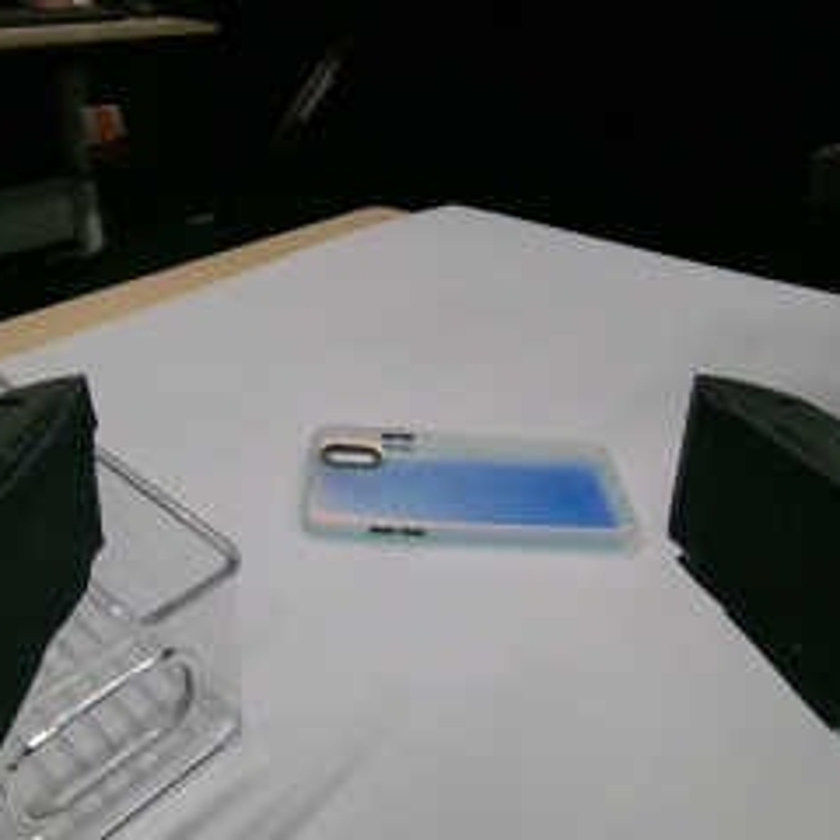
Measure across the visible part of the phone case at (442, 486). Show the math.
True size ≈ 15.0 cm
Edge pixels: (310, 478), (628, 498)
Size in pixels = √((628 - 310)² + (498 - 478)²) = 319 px
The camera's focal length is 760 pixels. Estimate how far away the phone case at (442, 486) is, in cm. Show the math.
Distance = focal length · true size / size in pixels = 760 · 15.0 / 319 = 35.7 cm
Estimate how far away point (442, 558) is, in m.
0.323
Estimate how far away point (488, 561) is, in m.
0.321
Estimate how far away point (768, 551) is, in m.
0.087
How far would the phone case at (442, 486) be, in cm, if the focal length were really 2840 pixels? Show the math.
Distance = focal length · true size / size in pixels = 2840 · 15.0 / 319 = 133.5 cm
